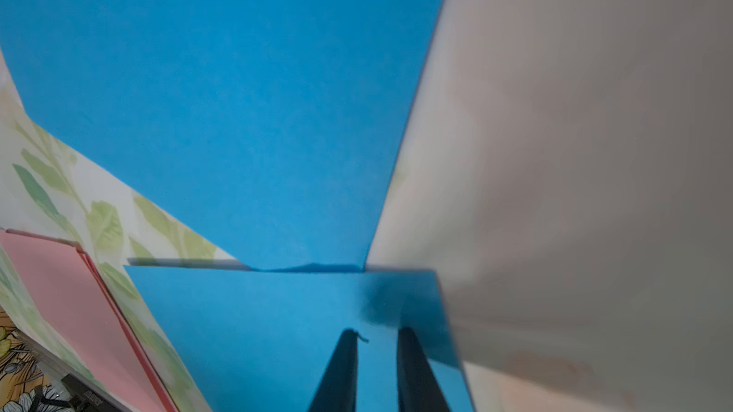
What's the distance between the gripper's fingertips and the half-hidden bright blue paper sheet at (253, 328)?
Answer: About 7.8 centimeters.
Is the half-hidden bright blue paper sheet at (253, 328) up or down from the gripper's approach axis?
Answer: Down.
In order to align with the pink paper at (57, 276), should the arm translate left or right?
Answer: Left.
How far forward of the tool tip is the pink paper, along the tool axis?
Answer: About 12.4 centimeters.
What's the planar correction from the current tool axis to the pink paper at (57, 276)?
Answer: Left by 26.6 centimeters, down by 10.4 centimeters.
